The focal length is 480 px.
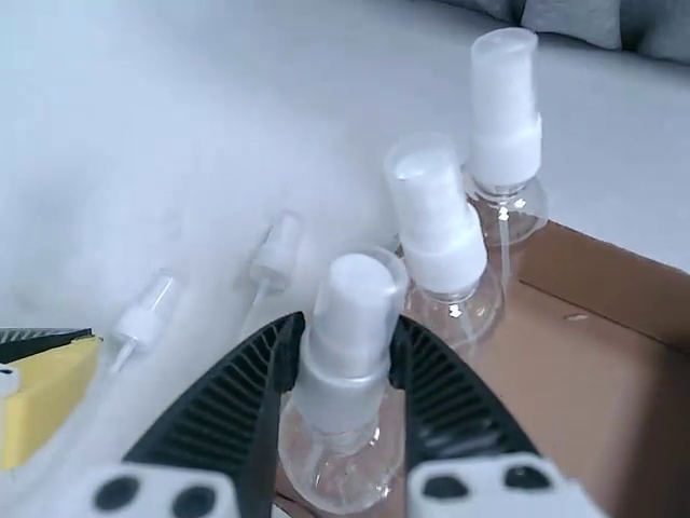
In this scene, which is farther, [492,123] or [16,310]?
[16,310]

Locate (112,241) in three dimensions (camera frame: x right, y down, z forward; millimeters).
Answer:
(-149, -11, 297)

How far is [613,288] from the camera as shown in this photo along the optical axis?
23.4 cm

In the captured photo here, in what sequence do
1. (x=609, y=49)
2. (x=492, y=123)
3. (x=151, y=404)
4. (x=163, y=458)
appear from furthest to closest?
(x=609, y=49) > (x=151, y=404) > (x=492, y=123) > (x=163, y=458)

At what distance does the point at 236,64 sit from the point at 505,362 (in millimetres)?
289

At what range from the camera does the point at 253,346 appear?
11.6 centimetres

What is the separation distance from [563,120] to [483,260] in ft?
0.712

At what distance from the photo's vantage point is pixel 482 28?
36.9cm

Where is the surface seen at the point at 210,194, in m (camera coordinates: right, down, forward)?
(-0.093, -0.041, 0.309)

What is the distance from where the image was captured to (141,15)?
0.412 meters

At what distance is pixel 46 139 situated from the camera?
34.5 centimetres

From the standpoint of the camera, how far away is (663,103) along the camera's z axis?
320 millimetres

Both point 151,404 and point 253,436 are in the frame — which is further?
point 151,404

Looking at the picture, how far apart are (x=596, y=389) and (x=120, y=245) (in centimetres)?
27.4

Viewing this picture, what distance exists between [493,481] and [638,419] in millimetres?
191

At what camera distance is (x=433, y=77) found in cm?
34.7

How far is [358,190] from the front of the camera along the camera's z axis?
0.302m

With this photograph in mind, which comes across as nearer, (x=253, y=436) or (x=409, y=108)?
(x=253, y=436)

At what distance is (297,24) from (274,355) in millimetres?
349

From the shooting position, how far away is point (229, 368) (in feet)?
0.350

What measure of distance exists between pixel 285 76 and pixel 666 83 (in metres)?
0.265

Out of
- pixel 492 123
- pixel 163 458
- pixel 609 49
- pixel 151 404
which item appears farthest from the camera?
pixel 609 49

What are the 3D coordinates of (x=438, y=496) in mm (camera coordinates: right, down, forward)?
(12, 35, 73)
